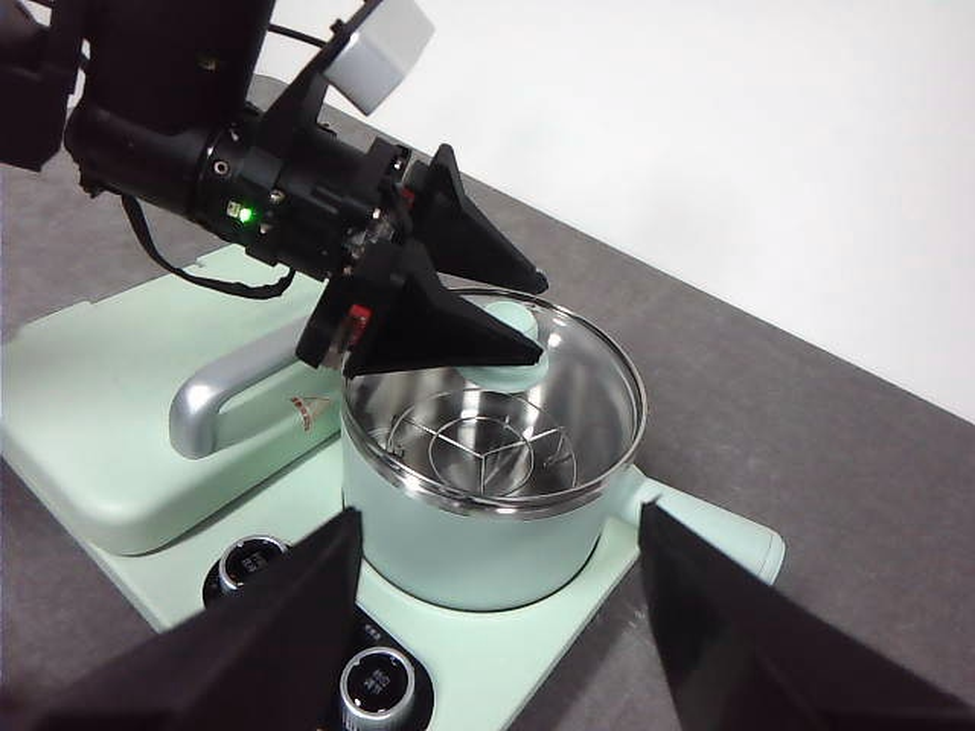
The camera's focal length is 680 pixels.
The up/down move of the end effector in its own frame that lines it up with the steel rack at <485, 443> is 12.2 centimetres down.
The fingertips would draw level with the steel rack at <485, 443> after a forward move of 26.1 centimetres.
